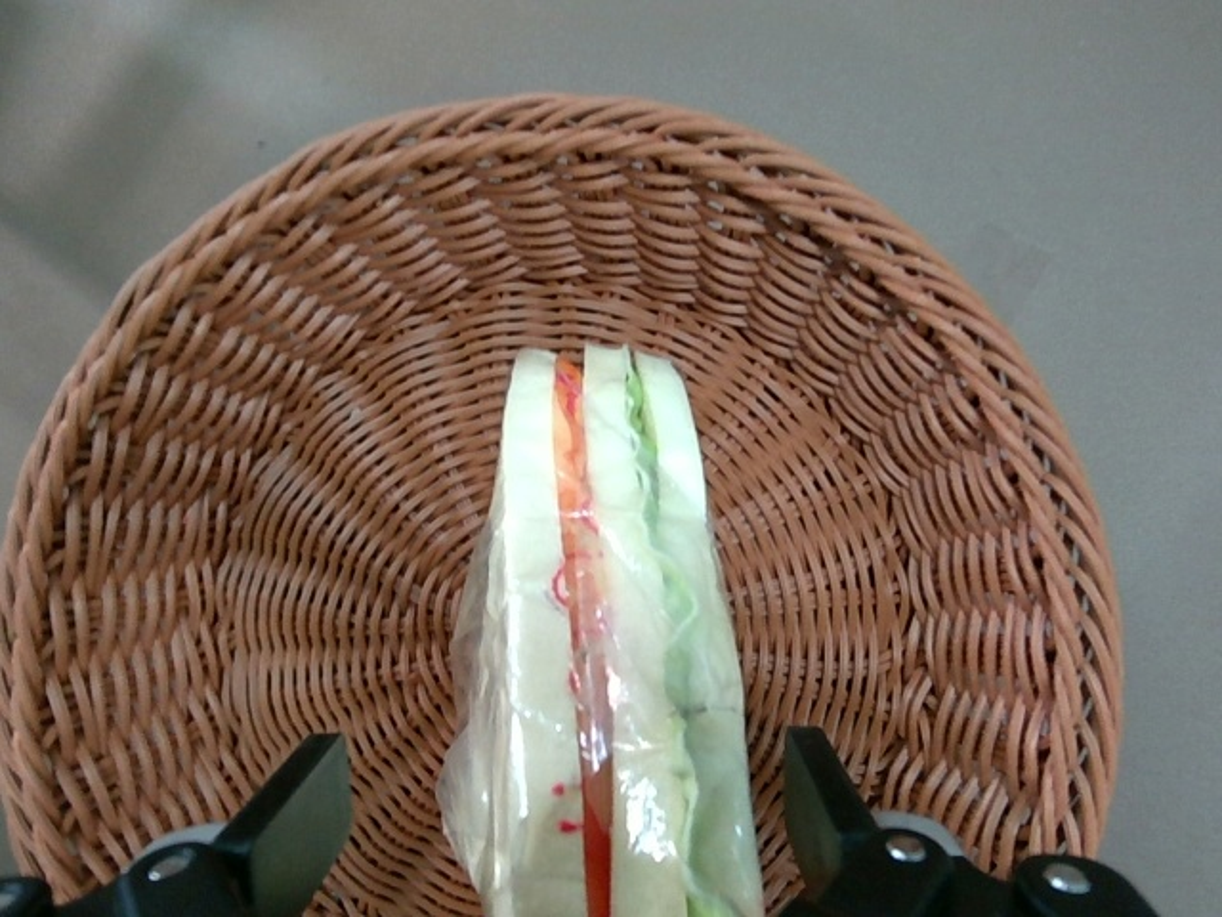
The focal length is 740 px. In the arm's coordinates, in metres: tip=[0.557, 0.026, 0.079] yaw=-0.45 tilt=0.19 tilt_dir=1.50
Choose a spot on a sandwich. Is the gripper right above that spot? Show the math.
Sandwich: pixel (602, 669)
Spot straight below the gripper: (561, 706)
Offset right in the picture ≈ 0.010 m
Offset up in the picture ≈ 0.013 m
Picture right, in the arm's axes = (cos(yaw), sin(yaw)) = (cos(-0.45), sin(-0.45)) = (0.900, -0.435)
Picture up, in the arm's axes = (-sin(yaw), cos(yaw)) = (0.435, 0.900)
Move = offset right * picture right + offset up * picture up = 0.010 * (0.900, -0.435) + 0.013 * (0.435, 0.900) = (0.015, 0.007) m
New position = tip + move = (0.557, 0.026) + (0.015, 0.007) = (0.572, 0.033) m
Length of the move = sqrt(0.015^2 + 0.007^2) = 0.017 m
Lined up (within 0.02 m)? 0.017 < 0.02, so yes
